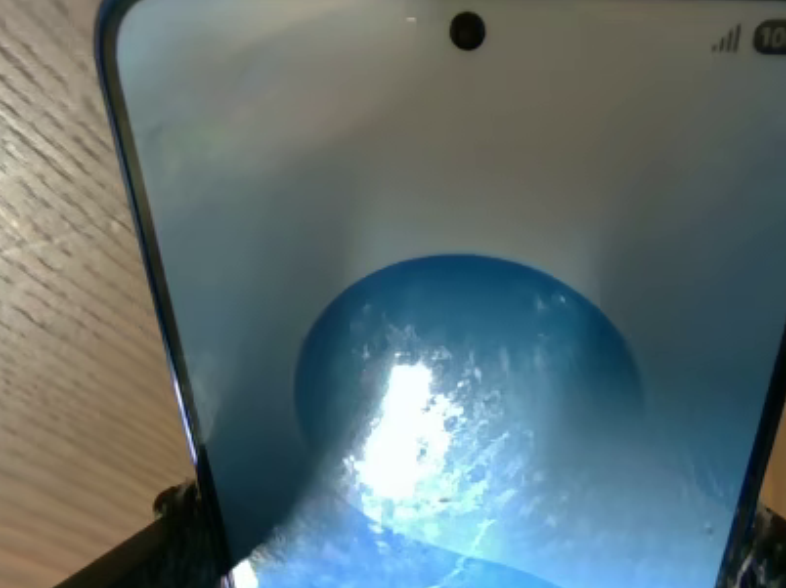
the phone seen at <485, 176> target offset from fingertips = 0.002 m right / 0.055 m up / 0.000 m back.
